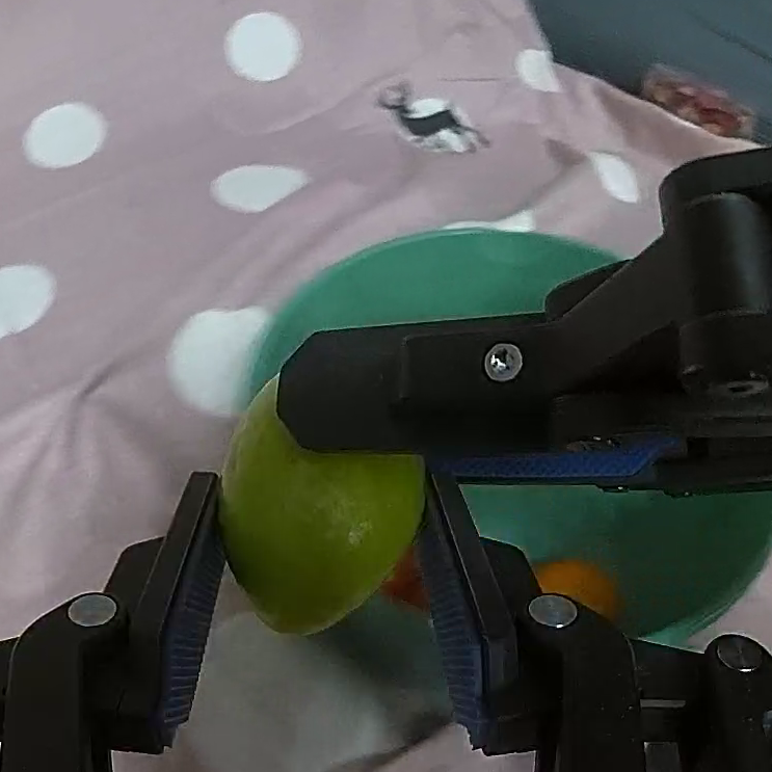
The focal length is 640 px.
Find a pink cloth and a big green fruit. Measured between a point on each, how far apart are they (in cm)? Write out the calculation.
Pink cloth: at (20, 260), depth: about 39.1 cm
Big green fruit: at (321, 530), depth: about 10.1 cm
Gap across the image: about 21.6 cm
Depth gap = 39.1 - 10.1 = 29.0 cm
Total distance = sqrt(gap across the image^2 + depth gap^2) = sqrt(21.6^2 + 29.0^2) = 36.2 cm
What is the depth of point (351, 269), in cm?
27.2
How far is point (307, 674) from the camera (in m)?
0.181
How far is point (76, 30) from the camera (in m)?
0.506
